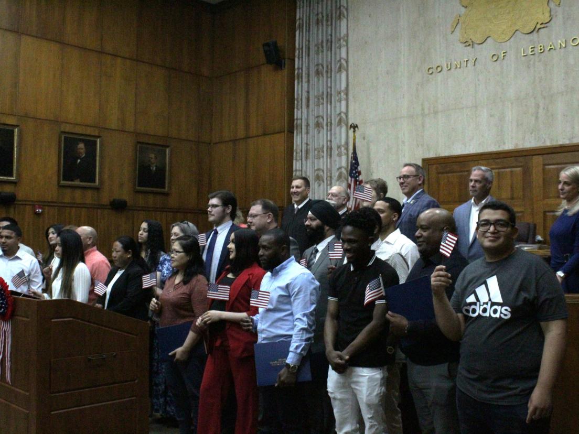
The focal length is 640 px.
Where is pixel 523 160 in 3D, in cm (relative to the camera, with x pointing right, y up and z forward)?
(272, 66, 747)

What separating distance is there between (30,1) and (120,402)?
6.87 m

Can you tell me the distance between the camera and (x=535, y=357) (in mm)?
2330

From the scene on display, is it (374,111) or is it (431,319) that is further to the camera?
(374,111)

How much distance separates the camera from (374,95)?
8894 mm

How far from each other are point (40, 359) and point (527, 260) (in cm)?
264

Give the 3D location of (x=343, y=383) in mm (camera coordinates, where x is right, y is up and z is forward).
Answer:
(269, -826, 3198)

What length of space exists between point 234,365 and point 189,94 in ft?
24.9

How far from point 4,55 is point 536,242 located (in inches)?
278

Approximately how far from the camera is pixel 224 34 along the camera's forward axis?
422 inches

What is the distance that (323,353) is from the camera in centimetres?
363

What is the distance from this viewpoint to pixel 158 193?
10110 millimetres

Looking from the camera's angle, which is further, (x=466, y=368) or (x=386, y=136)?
(x=386, y=136)

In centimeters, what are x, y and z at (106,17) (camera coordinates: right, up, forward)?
(-274, 300, 968)

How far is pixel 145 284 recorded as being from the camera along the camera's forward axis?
14.1 feet

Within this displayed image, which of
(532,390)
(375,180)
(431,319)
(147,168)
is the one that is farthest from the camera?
(147,168)

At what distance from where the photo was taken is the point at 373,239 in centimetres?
327

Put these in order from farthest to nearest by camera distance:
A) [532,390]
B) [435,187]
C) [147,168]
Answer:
1. [147,168]
2. [435,187]
3. [532,390]

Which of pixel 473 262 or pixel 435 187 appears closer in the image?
pixel 473 262

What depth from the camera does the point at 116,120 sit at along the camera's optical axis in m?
9.69

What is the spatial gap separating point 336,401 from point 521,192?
5137mm

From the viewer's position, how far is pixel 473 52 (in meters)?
7.92

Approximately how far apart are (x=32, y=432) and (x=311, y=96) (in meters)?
6.90
